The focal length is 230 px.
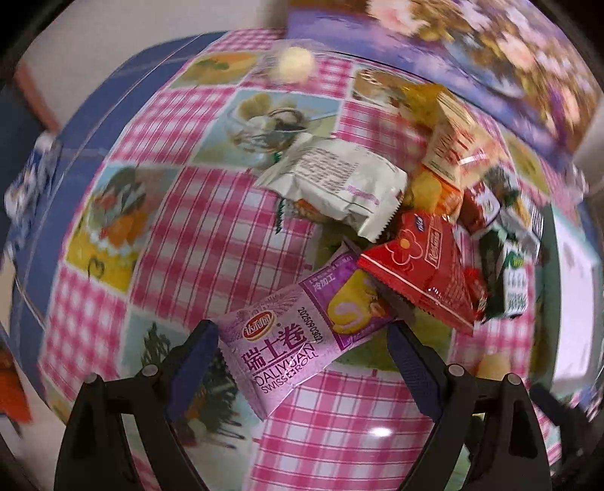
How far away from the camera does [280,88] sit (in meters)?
0.199

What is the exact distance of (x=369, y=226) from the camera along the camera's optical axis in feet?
0.360

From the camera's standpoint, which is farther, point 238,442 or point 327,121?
point 327,121

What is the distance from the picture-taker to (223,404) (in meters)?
0.117

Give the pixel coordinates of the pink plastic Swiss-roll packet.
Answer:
(302, 342)

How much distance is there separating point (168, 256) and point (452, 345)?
0.212m

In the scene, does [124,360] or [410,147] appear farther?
[410,147]

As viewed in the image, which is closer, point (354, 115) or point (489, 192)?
point (489, 192)

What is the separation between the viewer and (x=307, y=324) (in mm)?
100

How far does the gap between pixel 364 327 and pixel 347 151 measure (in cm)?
9.8

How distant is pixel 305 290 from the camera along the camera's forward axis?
0.108 m

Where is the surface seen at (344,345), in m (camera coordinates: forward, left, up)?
(0.100, -0.020, -0.039)

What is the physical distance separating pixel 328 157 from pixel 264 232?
0.206ft

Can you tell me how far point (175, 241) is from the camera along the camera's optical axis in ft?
0.478

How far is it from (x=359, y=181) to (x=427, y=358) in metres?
0.093

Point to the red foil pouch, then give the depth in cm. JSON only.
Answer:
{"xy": [425, 274], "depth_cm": 9.8}

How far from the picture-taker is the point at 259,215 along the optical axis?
154mm

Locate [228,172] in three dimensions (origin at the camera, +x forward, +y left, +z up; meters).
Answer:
(0.164, 0.056, 0.067)

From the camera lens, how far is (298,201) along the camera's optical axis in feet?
0.424
